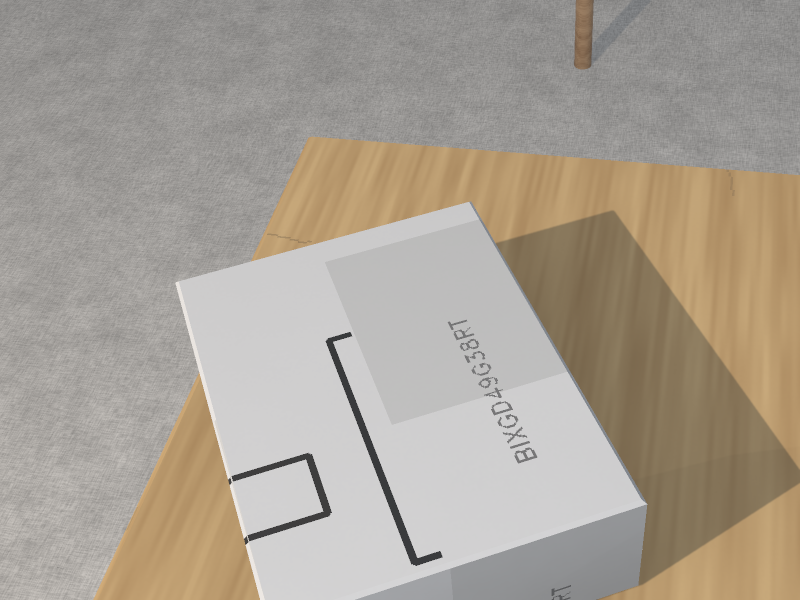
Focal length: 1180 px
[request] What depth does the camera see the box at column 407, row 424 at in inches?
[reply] Depth: 8.9in.
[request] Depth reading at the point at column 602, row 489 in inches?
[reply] It's about 8.3in away.
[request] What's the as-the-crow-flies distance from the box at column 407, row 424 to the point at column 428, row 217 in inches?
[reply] Estimated: 2.4in.
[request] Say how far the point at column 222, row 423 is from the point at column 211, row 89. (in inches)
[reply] Around 70.8in, point to point.
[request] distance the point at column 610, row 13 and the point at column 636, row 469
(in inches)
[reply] Approximately 74.2in.
